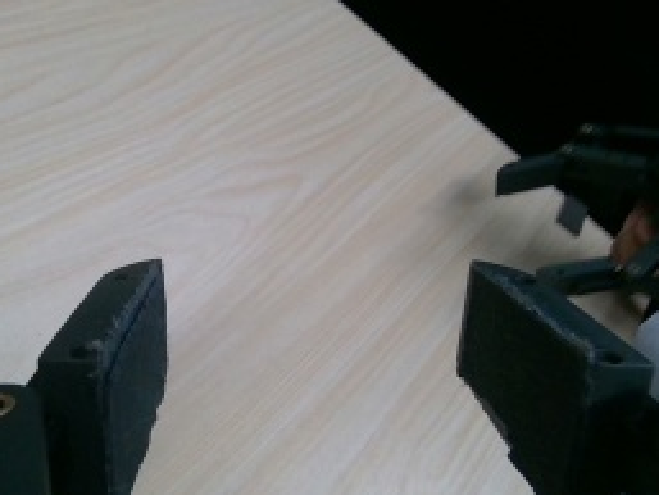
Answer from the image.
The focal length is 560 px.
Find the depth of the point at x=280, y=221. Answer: 32.7 centimetres.
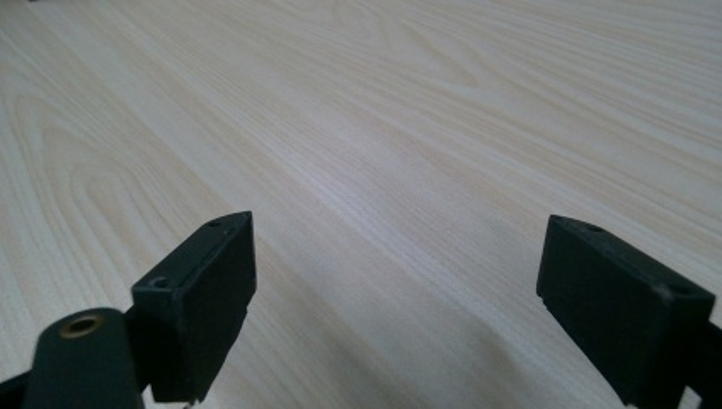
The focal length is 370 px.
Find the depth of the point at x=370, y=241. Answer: 14.2 centimetres.
